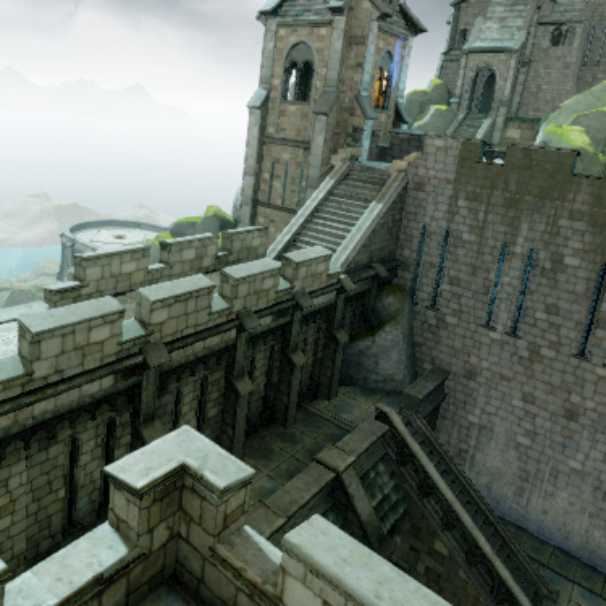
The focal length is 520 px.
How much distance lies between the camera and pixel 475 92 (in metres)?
51.2

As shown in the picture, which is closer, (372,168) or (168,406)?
(168,406)

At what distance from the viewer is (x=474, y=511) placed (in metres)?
20.5

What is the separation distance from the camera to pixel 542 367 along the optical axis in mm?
21763

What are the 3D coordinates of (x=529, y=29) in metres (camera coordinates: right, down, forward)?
(20.46, -25.10, 47.07)

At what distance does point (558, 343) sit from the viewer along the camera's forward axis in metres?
21.3

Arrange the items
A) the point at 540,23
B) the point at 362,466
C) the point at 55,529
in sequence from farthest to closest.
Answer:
1. the point at 540,23
2. the point at 362,466
3. the point at 55,529

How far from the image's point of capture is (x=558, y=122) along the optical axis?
40673mm

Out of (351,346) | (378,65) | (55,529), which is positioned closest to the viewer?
(55,529)

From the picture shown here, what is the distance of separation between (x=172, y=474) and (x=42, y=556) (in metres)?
8.24

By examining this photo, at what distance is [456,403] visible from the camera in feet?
77.8

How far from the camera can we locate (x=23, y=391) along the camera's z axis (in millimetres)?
9962

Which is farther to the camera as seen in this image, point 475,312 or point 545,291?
point 475,312

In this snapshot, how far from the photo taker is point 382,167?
77.9ft

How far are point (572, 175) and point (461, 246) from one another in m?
4.76

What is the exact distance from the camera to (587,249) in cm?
1995

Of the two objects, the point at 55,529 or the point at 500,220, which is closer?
the point at 55,529

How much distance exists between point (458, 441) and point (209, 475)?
1940 centimetres

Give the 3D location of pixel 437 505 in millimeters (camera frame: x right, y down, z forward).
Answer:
(4341, 6628, 19684)

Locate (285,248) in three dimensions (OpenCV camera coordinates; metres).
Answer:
(-0.83, -2.40, 21.74)

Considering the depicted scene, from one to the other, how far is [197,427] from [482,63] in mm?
44717

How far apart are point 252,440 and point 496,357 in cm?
1069

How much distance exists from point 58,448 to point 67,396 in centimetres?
139
